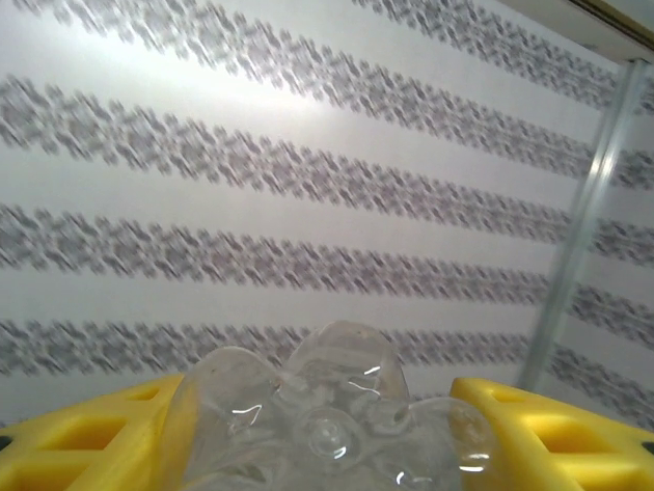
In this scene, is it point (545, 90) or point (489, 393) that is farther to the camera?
point (545, 90)

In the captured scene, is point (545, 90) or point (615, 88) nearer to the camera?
point (545, 90)

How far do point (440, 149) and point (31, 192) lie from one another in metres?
0.564

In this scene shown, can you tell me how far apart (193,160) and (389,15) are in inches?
13.39

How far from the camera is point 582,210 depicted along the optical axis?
829 millimetres

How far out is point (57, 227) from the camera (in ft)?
1.511

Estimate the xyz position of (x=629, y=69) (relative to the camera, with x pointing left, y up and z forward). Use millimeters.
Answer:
(-577, 336, 782)

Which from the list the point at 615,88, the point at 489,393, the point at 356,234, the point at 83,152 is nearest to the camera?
the point at 489,393

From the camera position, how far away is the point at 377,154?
24.29 inches

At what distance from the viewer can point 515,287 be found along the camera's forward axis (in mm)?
825

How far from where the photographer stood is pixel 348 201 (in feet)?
2.021

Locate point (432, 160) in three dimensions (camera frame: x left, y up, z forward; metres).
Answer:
(-0.170, 0.137, 0.661)

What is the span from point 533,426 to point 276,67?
0.531 m

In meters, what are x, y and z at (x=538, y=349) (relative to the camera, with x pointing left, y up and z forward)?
(-0.454, -0.223, 0.878)

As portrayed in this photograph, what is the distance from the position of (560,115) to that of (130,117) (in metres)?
0.726

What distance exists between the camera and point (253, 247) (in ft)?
1.873

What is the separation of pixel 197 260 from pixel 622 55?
0.828 meters

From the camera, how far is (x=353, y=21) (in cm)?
55.2

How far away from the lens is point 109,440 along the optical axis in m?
0.063

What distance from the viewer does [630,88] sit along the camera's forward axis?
77.9cm

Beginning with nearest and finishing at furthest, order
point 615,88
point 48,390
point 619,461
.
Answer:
point 619,461 → point 48,390 → point 615,88

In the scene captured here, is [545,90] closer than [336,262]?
No

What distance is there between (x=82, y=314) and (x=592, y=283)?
2.886 ft
